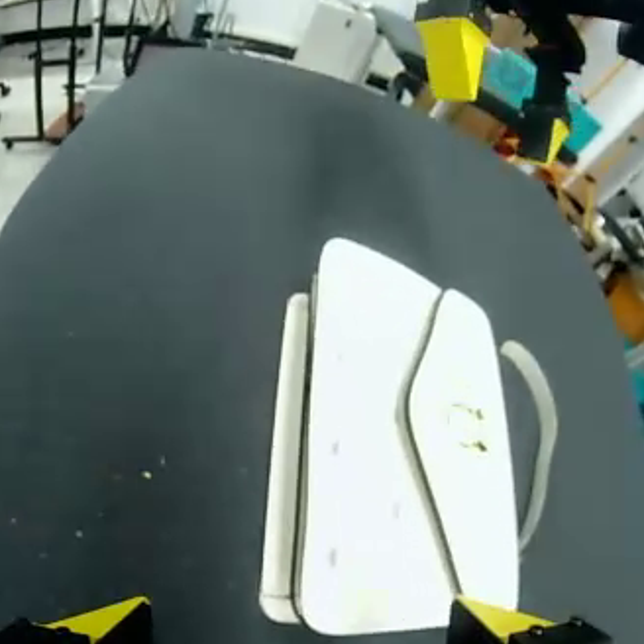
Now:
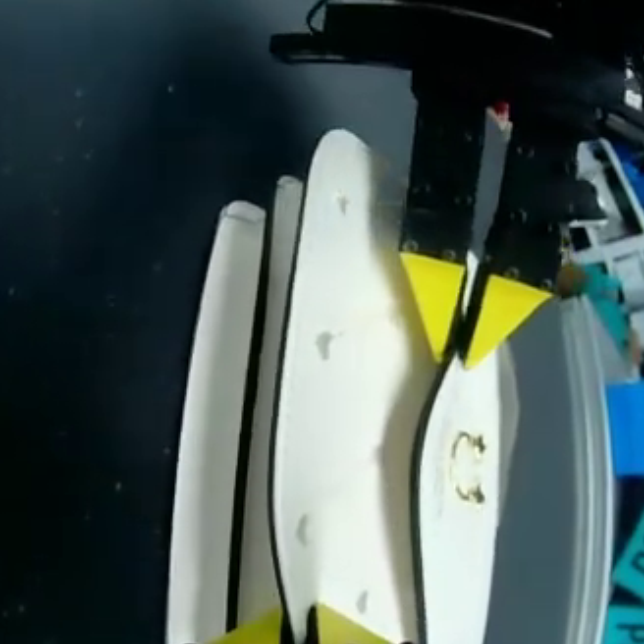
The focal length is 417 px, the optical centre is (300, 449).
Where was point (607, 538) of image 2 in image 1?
out of view
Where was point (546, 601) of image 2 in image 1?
[631, 617]
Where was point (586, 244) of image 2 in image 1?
out of view
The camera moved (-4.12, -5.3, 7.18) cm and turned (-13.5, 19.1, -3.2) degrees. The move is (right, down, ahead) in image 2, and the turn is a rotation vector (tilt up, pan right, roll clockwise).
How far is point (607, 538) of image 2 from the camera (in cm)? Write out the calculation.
Same point in image 1: out of view, so can't triangulate
Depth by eye ≈ 64.7 cm
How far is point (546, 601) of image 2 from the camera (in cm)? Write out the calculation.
Same point in image 1: (631, 617)
Lens distortion: too large to triangulate
Depth by eye ≈ 34.4 cm
